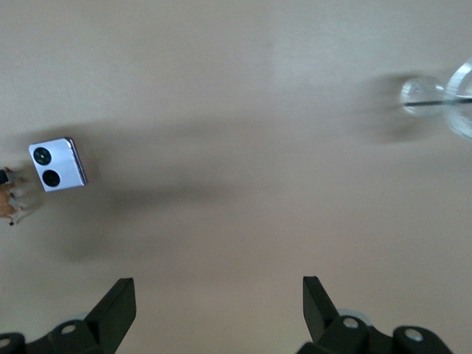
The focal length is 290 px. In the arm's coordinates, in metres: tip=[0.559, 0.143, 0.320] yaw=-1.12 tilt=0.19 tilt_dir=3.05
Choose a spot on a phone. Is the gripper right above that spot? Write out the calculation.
Phone: pixel (56, 160)
Where the gripper would land: (248, 160)
Gap right in the image: about -0.327 m
Gap up in the image: about 0.001 m
Image right, in the arm's axes = (cos(yaw), sin(yaw)) = (cos(-1.12), sin(-1.12)) = (0.436, -0.900)
Image up, in the arm's axes = (-sin(yaw), cos(yaw)) = (0.900, 0.436)
Move = gap right * image right + gap up * image up = -0.327 * (0.436, -0.900) + 0.001 * (0.900, 0.436) = (-0.142, 0.295) m
Target = tip + move = (0.559, 0.143) + (-0.142, 0.295) = (0.417, 0.438) m
Distance to move = sqrt((-0.142)^2 + 0.295^2) = 0.327 m
Lined up (within 0.02 m)? 0.327 >= 0.02, so no
